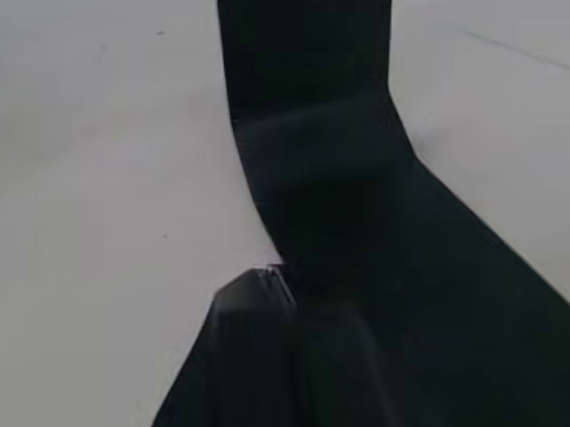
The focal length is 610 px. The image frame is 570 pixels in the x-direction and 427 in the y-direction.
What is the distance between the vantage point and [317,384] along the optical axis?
0.065 meters

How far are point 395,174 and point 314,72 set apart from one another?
0.136ft

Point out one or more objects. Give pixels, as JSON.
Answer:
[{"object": "stand", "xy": [423, 275]}]

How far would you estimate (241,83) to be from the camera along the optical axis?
7.22 inches

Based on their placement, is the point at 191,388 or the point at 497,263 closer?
the point at 191,388

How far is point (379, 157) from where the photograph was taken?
7.94 inches

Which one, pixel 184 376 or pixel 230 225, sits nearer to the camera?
pixel 184 376

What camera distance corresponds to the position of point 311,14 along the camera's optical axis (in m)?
0.176

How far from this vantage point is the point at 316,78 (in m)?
0.190

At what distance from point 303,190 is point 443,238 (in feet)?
0.145

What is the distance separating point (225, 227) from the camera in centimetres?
18.9

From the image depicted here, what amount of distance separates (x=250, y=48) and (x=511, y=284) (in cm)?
9.4

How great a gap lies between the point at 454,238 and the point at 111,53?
0.204 metres

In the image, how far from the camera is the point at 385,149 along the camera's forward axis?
203mm

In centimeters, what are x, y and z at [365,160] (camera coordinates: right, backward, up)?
(2.5, -20.0, 1.7)

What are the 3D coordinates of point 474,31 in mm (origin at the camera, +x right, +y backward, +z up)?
(86, -293, 83)

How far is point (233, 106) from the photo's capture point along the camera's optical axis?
0.191m
